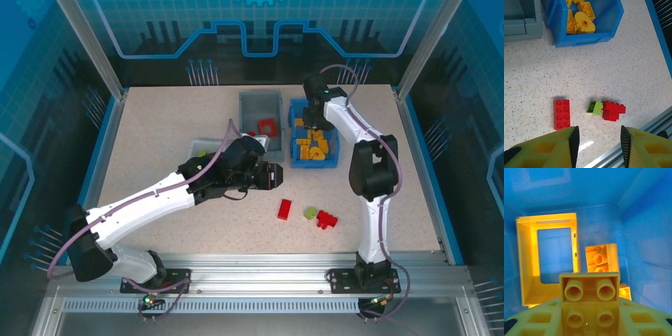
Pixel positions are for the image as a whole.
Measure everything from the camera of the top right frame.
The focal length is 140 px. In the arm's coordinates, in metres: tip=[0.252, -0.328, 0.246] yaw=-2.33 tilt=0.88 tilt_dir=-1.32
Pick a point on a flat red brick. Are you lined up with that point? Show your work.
Flat red brick: pixel (561, 114)
Where the gripper would land if it went straight down: (540, 121)
Offset right in the picture: about 0.039 m
Offset up in the picture: about 0.016 m
Picture right, in the arm's axes = (cos(yaw), sin(yaw)) = (cos(-2.33), sin(-2.33)) = (-0.688, -0.725)
Picture up, in the arm's axes = (-sin(yaw), cos(yaw)) = (0.725, -0.688)
Move = offset right * picture right + offset up * picture up = 0.039 * (-0.688, -0.725) + 0.016 * (0.725, -0.688) = (-0.015, -0.039) m
Target = tip + move = (0.252, -0.328) + (-0.015, -0.039) = (0.237, -0.367) m
Distance to move = sqrt((-0.015)^2 + (-0.039)^2) = 0.042 m
Lined up (within 0.02 m)? 0.042 >= 0.02, so no
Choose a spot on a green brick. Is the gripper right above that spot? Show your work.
Green brick: pixel (594, 107)
Where the gripper would land if it went straight down: (540, 121)
Offset right in the picture: about 0.112 m
Offset up in the picture: about 0.032 m
Picture right, in the arm's axes = (cos(yaw), sin(yaw)) = (cos(-2.33), sin(-2.33)) = (-0.688, -0.725)
Picture up, in the arm's axes = (-sin(yaw), cos(yaw)) = (0.725, -0.688)
Move = offset right * picture right + offset up * picture up = 0.112 * (-0.688, -0.725) + 0.032 * (0.725, -0.688) = (-0.054, -0.103) m
Target = tip + move = (0.252, -0.328) + (-0.054, -0.103) = (0.198, -0.431) m
Distance to move = sqrt((-0.054)^2 + (-0.103)^2) = 0.116 m
Lined up (within 0.02 m)? 0.116 >= 0.02, so no
